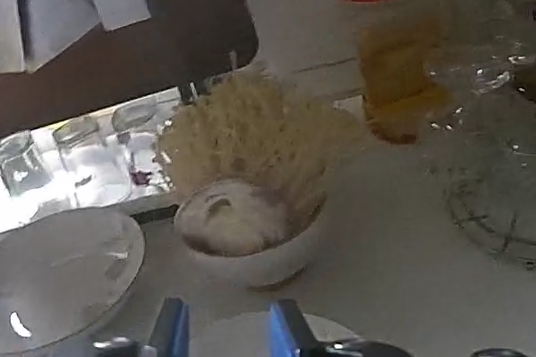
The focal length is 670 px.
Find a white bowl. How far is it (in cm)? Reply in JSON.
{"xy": [259, 271], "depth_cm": 47.0}
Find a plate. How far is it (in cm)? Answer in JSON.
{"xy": [55, 279], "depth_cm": 60.1}
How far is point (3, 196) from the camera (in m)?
0.728
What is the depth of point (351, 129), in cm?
50.1
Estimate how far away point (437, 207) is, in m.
0.534
